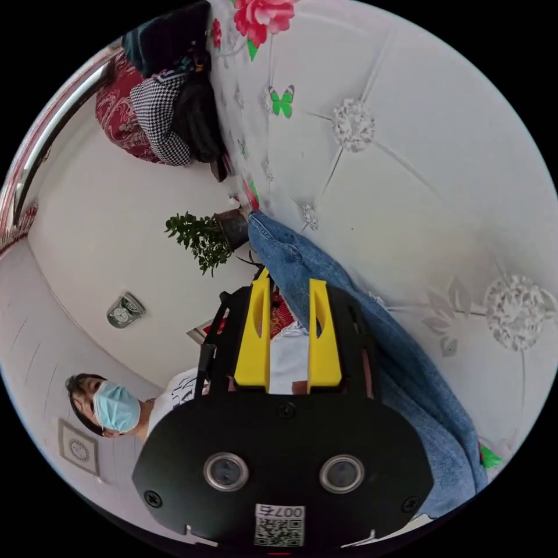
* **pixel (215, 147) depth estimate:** 0.64 m
